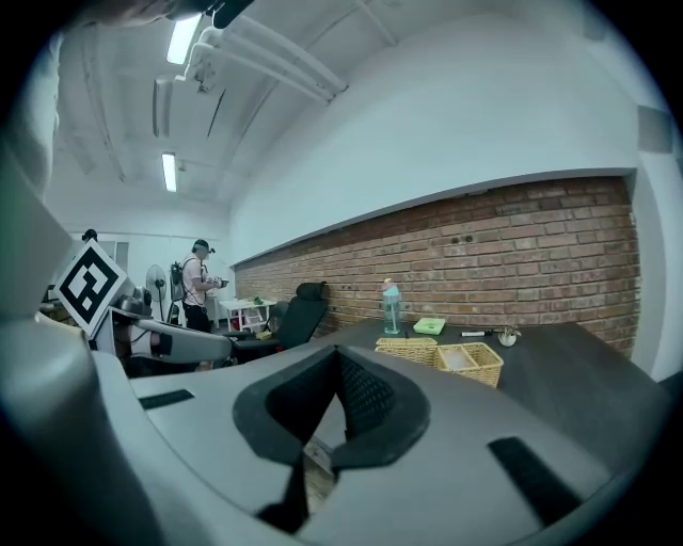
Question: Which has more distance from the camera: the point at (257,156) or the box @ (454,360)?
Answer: In terms of distance to the camera, between the box @ (454,360) and the point at (257,156) the larger belongs to the point at (257,156).

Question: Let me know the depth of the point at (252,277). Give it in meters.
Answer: The z-distance from the camera to the point at (252,277) is 2.777 m.

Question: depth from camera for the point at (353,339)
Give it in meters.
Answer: From the viewpoint of this photo, the point at (353,339) is 0.718 m away.

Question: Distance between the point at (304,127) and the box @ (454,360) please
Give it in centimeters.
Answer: The point at (304,127) and the box @ (454,360) sit about 222.7 cm from each other.

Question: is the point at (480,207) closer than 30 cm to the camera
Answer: No

